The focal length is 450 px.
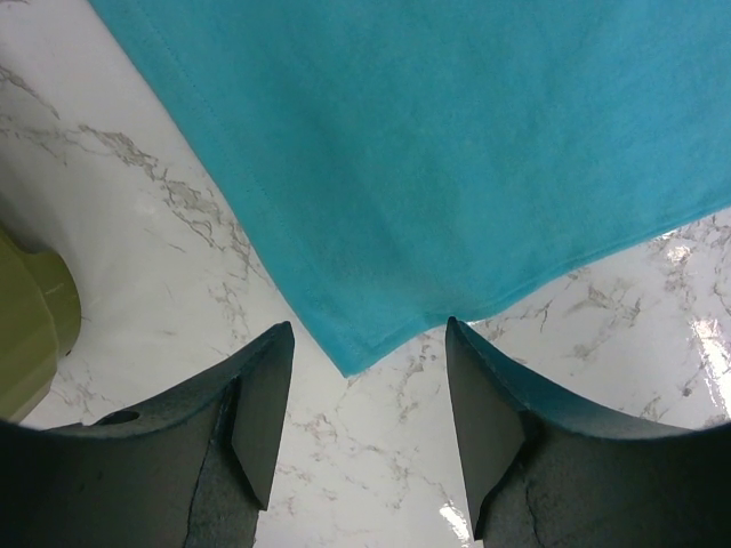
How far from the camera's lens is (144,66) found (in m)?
0.17

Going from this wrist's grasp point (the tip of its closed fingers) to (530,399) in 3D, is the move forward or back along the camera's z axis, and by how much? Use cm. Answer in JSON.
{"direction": "back", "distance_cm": 6.6}

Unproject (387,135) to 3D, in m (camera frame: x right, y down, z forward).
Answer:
(0.006, -0.055, 0.174)

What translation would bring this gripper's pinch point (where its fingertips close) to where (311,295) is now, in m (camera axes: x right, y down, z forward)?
(-0.026, -0.010, 0.059)

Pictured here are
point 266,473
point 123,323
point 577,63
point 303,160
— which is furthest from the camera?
point 123,323

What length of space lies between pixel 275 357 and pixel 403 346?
0.348ft

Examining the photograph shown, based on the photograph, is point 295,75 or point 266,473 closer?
point 266,473

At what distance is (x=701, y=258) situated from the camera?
0.18 metres

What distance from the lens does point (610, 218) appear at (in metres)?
0.18

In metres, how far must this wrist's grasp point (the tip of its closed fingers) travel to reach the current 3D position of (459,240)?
0.06

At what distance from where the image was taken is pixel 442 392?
0.745 ft

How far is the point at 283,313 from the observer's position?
0.710ft

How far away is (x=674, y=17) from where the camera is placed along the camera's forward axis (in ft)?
0.48

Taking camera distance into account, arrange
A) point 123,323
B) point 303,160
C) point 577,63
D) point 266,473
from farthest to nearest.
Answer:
point 123,323 > point 303,160 > point 577,63 > point 266,473

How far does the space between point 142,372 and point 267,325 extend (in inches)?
3.27

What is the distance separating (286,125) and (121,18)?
0.07 metres

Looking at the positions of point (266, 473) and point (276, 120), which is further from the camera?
point (276, 120)

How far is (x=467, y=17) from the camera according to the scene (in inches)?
6.04

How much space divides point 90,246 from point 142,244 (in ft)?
0.09

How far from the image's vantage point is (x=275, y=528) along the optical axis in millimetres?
291

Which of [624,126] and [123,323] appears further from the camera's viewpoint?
[123,323]

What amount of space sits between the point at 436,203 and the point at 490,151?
0.03m

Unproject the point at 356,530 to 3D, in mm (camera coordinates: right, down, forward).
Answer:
(-10, 163, 283)

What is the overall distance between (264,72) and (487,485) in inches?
6.16

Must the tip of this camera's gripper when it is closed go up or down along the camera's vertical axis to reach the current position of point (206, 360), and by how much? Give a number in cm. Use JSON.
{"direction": "down", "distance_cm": 2.6}

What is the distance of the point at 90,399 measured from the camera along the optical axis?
25.7 cm

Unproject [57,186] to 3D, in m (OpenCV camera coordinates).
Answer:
(-0.142, -0.040, 0.199)
